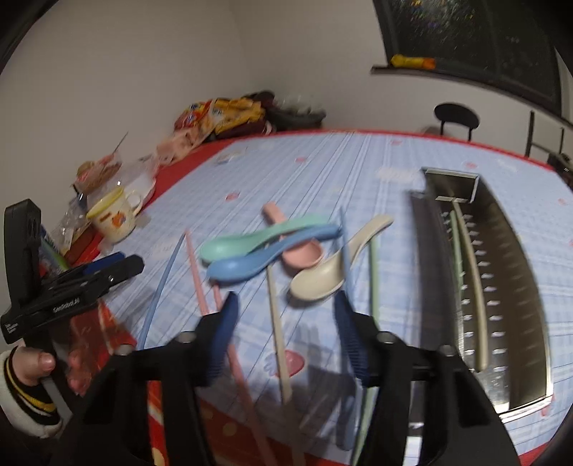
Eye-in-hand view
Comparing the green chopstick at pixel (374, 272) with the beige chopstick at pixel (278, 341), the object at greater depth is the green chopstick.
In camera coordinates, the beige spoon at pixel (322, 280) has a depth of 186 mm.
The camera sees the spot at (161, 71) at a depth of 631 mm.
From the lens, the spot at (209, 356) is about 68 mm away.
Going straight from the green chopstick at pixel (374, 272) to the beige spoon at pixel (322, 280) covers 50 mm.
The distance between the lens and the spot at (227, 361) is 157 mm.
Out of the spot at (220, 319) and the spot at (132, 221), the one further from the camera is the spot at (132, 221).
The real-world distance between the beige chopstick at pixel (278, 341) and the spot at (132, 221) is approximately 385 mm.
